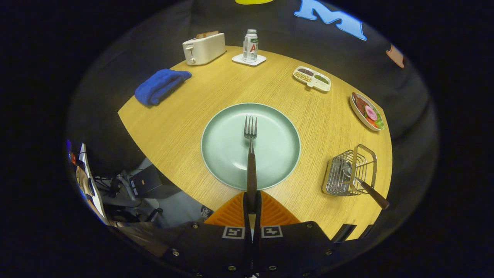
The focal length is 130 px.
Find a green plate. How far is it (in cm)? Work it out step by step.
Pixel: (224, 154)
Edges: (201, 149), (300, 143)
Span in the image = √((300 − 201)² + (149 − 143)²) = 99 px
Real span ≈ 20.7 cm
Distance from the camera = focal length × real span / span in the image = 130 × 20.7 / 99 = 27.2 cm
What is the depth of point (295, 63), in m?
0.487
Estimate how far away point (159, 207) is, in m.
0.808
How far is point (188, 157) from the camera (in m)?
0.257
